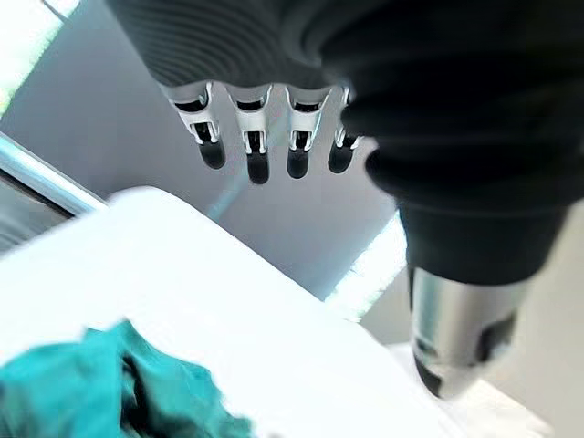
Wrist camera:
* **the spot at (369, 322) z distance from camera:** 115.6 centimetres
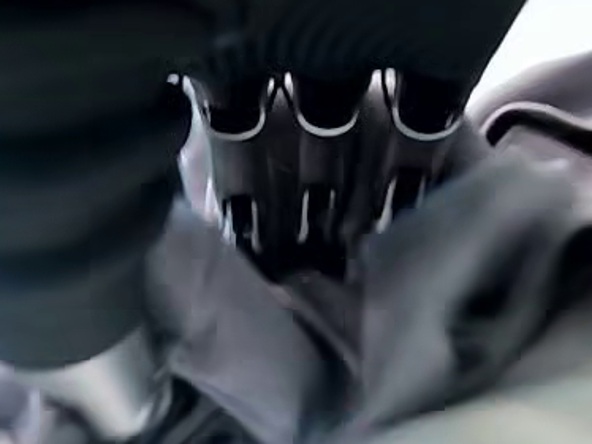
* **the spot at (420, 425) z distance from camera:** 9.3 centimetres
